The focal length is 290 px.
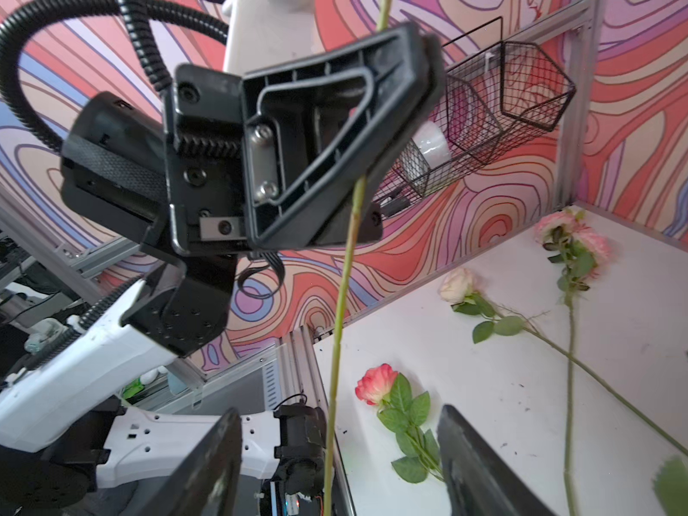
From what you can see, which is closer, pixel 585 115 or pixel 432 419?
pixel 432 419

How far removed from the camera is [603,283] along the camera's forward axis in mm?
546

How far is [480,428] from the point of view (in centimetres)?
45.1

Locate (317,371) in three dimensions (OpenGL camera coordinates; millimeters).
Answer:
(-57, -225, -613)

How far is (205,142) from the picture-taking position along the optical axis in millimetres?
124

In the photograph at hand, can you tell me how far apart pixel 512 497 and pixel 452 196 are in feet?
2.183

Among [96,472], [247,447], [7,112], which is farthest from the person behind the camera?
[7,112]

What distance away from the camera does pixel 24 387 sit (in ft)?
0.768

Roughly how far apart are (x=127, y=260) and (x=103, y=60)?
293 millimetres

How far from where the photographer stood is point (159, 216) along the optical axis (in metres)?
0.175

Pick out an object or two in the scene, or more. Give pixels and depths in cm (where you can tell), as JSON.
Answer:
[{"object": "pink rose", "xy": [568, 225], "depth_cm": 61.1}, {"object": "long green stem", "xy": [342, 286]}]

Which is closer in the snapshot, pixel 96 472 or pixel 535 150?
pixel 96 472

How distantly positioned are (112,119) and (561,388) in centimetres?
60.4

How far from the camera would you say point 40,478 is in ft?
0.843

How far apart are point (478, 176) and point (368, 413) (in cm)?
52.7

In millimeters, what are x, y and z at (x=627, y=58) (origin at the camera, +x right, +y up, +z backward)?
(511, 337, -533)

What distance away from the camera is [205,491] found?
0.205ft

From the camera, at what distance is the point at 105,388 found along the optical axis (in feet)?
0.795
